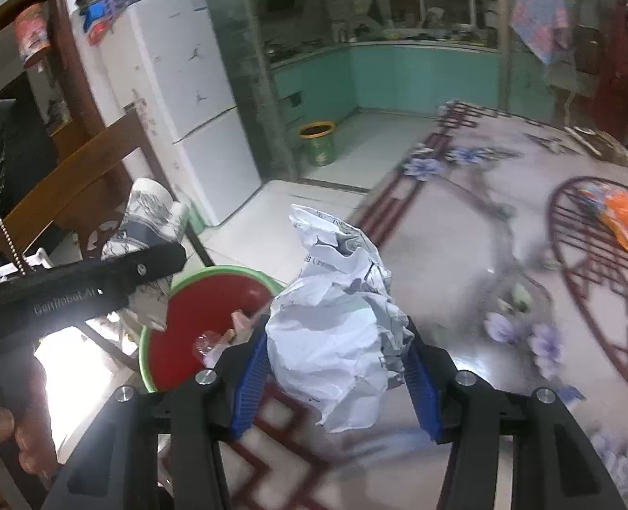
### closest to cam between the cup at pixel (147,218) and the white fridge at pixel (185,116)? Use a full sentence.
Checking the cup at pixel (147,218) against the white fridge at pixel (185,116), the one with less depth is the cup.

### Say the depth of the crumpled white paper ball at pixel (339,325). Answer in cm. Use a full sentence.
The crumpled white paper ball at pixel (339,325) appears at a camera distance of 9.2 centimeters.

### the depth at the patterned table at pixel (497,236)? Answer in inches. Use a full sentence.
The patterned table at pixel (497,236) appears at a camera distance of 10.8 inches.

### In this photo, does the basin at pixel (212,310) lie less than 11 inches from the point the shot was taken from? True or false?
false

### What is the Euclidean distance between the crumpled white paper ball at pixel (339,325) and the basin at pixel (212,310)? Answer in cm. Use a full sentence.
The crumpled white paper ball at pixel (339,325) and the basin at pixel (212,310) are 43.4 centimeters apart.

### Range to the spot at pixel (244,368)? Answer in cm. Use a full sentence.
The range from the camera to the spot at pixel (244,368) is 8.0 centimeters.

